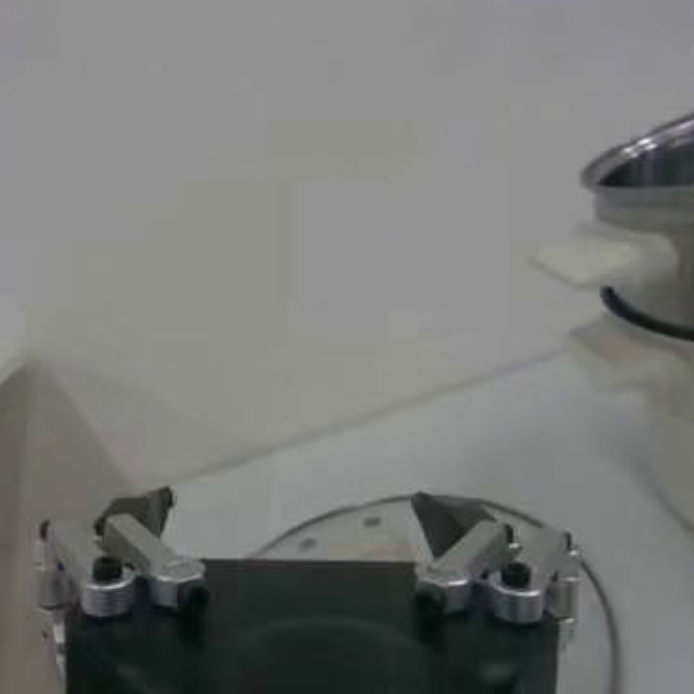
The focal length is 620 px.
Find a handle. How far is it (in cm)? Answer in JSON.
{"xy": [610, 257], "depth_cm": 29.8}
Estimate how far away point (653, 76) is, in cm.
55.0
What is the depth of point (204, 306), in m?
0.638
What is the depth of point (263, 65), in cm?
56.7
